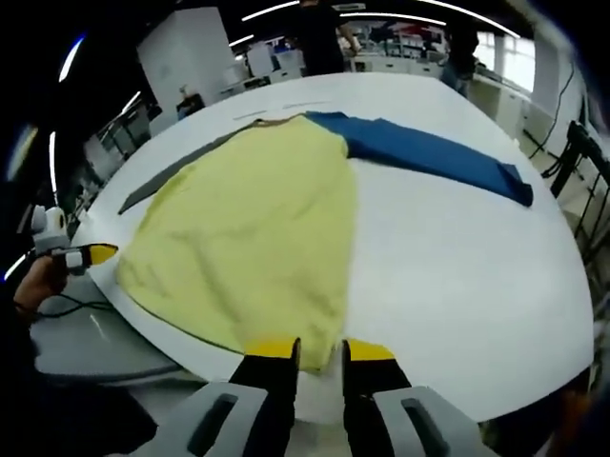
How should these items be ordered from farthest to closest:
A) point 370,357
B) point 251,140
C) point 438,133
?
point 251,140 > point 438,133 > point 370,357

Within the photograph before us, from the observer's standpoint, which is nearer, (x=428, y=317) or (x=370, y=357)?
(x=370, y=357)

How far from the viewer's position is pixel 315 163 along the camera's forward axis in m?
0.231

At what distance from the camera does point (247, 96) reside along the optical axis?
0.725m

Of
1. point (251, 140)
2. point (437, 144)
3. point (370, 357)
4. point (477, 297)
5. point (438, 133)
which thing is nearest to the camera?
point (370, 357)

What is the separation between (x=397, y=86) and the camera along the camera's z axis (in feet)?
1.506

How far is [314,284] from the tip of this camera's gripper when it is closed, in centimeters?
3.4

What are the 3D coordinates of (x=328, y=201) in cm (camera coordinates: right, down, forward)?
(1.3, -4.2, 19.3)

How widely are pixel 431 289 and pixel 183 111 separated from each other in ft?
10.000

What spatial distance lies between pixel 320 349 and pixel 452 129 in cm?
39.0

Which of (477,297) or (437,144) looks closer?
(477,297)

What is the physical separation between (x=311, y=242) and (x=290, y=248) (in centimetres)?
1.8

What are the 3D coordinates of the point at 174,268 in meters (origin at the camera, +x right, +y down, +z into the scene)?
(-0.158, 0.027, 0.186)

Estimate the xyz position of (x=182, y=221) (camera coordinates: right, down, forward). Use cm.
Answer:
(-18.0, -3.2, 23.0)

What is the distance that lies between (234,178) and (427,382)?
305 mm

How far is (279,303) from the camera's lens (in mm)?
141

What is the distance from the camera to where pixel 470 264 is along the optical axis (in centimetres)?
13.0

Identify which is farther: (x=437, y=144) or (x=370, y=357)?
(x=437, y=144)

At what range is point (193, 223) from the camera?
22.1 centimetres

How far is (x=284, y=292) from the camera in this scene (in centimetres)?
14.5

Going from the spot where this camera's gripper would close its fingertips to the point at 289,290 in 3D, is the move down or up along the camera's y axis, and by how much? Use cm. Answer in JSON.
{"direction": "up", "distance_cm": 2.2}

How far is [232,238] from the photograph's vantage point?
188 millimetres

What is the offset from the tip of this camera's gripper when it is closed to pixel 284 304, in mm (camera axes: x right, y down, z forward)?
(-33, -13, 12)

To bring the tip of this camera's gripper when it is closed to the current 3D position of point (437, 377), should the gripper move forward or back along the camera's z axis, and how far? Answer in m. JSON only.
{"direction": "back", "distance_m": 0.036}

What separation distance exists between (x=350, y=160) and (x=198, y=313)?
0.783 ft

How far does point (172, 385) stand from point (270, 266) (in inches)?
6.20

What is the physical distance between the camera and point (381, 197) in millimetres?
189
